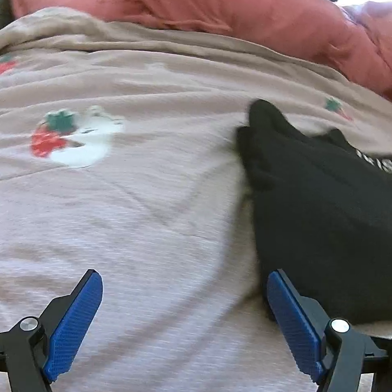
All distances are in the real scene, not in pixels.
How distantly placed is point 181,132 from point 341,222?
17.2cm

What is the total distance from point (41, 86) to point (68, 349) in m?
0.301

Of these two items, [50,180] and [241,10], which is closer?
[50,180]

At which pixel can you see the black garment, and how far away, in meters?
(348, 231), 0.171 meters

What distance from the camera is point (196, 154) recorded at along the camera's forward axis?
0.774 ft

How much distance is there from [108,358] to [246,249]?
0.383 ft

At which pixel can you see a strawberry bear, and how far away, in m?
(72, 141), 0.216 m

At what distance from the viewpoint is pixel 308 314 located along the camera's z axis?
3.02 inches

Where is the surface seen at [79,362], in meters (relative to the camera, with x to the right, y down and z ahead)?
(-0.058, 0.083, 0.098)

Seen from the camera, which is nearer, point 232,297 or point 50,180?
point 232,297

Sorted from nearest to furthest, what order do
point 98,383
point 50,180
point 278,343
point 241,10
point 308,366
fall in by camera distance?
point 308,366 < point 98,383 < point 278,343 < point 50,180 < point 241,10

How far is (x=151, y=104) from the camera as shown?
26.9 centimetres

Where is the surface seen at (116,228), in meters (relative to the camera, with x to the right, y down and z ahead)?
(-0.054, 0.022, 0.166)

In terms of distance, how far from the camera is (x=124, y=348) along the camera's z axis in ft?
0.359

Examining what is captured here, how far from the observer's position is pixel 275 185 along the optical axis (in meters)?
0.191

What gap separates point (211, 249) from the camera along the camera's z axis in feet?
0.559

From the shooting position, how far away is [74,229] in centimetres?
15.7

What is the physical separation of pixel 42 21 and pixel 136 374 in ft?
1.796

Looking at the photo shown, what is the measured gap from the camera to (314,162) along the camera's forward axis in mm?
223
